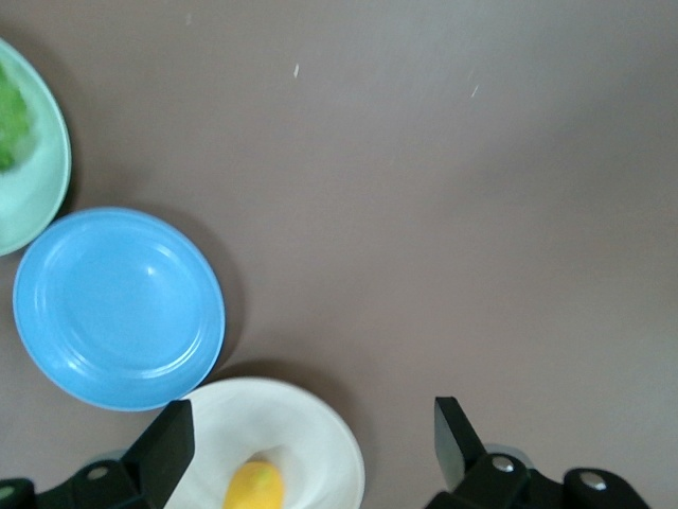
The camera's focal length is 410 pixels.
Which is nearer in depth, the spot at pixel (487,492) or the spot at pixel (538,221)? That's the spot at pixel (487,492).
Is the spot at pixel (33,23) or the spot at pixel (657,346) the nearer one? It's the spot at pixel (33,23).
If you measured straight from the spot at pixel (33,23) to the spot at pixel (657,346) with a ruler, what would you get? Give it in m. I get 0.654 m.
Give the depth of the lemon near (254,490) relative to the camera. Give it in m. Around 0.384 m.
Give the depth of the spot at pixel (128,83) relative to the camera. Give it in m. Looks like 0.360 m.
